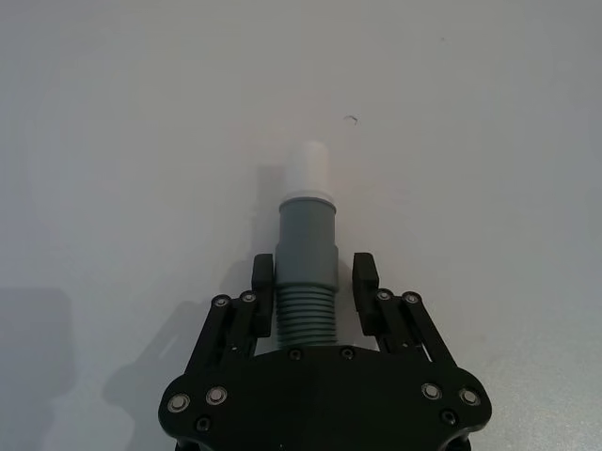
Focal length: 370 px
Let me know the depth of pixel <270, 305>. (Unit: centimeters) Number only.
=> 14.9
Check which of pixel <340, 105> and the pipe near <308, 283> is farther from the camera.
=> pixel <340, 105>
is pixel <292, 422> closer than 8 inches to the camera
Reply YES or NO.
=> YES
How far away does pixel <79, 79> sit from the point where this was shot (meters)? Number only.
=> 0.216
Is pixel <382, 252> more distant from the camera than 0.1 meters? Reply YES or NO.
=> YES
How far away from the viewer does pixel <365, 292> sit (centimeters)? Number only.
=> 15.4
